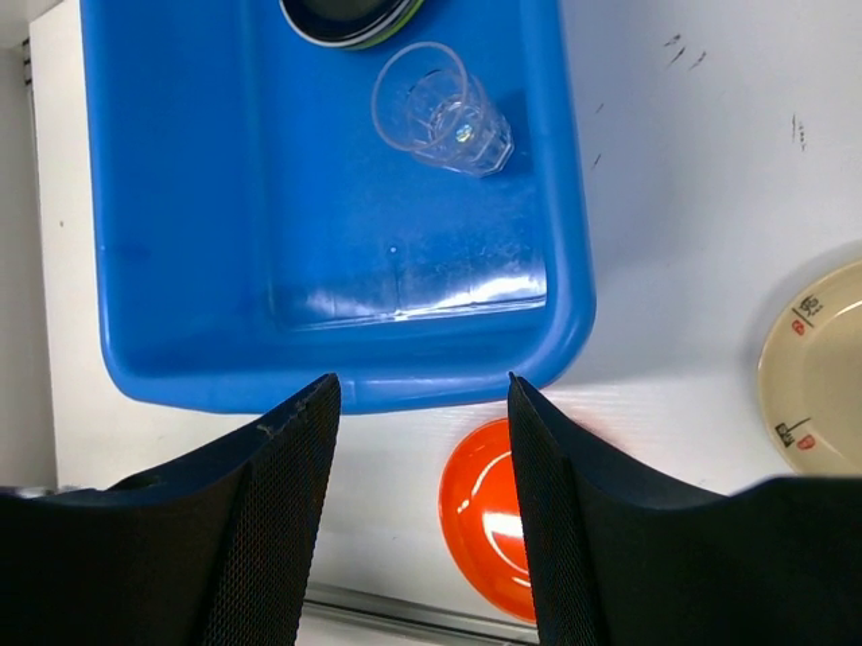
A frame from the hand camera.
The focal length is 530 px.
Q: Viewed in portrait after a clockwise quarter-turn, does the cream plate near <812, 353> lie toward the top or bottom?
A: bottom
Q: To put the cream plate near <812, 353> at the image centre by sliding the object itself, should it move right or left?
A: left
